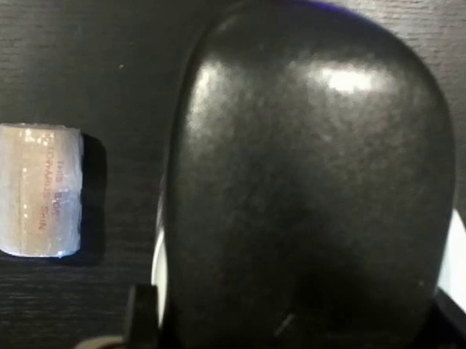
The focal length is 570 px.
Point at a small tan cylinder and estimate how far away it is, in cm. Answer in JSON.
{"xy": [38, 149], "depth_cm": 33.6}
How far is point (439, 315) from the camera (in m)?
0.143
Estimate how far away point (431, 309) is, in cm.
14.6
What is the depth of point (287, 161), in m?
0.127
